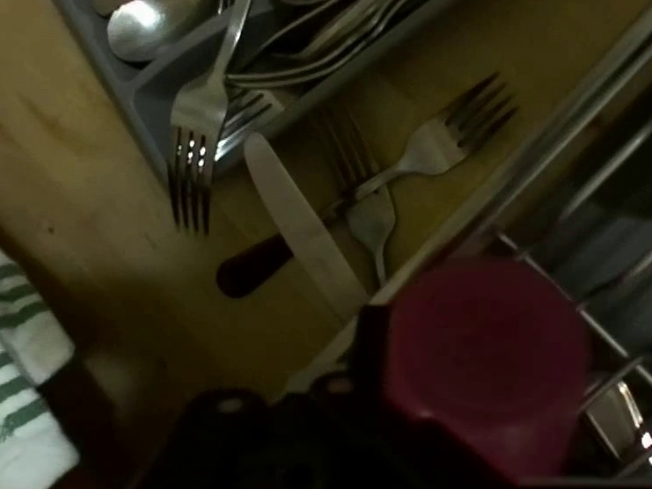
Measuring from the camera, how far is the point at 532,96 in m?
0.29

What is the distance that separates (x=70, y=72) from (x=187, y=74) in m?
0.12

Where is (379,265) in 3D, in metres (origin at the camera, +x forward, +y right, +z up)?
(0.325, 0.027, -0.011)

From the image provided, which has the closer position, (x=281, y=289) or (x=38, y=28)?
(x=281, y=289)

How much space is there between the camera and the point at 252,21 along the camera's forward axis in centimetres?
31.4

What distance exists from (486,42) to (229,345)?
0.21 m

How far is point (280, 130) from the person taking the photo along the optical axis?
0.31 metres

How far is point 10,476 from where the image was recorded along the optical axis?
248 mm

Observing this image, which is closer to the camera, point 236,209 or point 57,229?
point 236,209

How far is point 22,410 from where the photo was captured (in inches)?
10.03

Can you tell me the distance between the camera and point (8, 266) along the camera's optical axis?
0.29 m

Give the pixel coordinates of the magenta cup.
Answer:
[490,345]

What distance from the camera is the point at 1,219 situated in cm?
43.5

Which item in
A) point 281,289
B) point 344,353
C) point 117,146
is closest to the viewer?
point 344,353

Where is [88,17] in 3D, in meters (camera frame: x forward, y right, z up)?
(0.340, -0.115, 0.111)

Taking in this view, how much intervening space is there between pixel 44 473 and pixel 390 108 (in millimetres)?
215

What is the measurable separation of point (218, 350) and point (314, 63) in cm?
17.6

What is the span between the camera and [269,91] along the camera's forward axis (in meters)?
0.30
